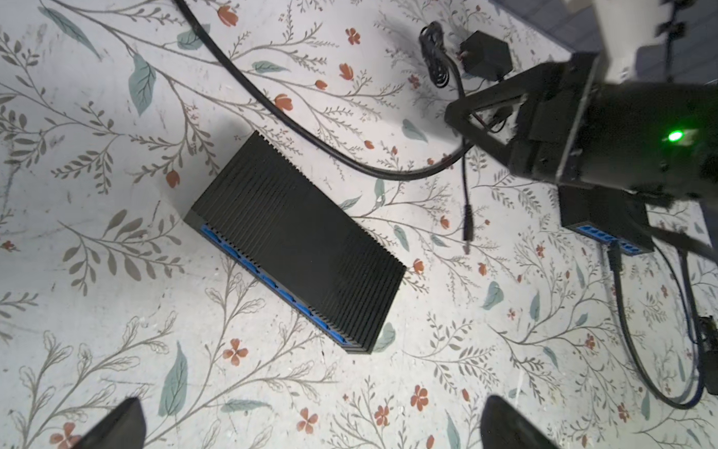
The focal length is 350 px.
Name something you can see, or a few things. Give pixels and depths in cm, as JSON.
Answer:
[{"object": "black switch", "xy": [294, 240], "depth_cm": 21.4}]

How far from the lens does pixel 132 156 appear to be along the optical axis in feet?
0.63

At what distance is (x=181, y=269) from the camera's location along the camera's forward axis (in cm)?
19.6

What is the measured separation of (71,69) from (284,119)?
136mm

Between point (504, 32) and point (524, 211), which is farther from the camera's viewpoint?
point (504, 32)

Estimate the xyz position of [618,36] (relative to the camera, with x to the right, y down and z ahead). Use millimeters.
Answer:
(162, -112, 244)

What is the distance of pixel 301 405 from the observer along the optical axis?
0.22 metres

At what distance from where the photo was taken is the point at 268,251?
0.20 metres

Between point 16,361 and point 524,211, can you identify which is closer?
point 16,361

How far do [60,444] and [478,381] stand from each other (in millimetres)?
289

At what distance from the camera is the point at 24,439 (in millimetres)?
142

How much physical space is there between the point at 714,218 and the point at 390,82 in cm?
70.0

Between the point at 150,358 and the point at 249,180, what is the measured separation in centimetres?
10.9

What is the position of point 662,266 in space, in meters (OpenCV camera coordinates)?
(0.420, 0.054, 0.553)

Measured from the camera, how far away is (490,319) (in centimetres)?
33.4

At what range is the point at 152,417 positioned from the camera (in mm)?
172

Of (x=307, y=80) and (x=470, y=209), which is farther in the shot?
(x=470, y=209)

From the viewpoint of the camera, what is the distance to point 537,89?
0.23 meters
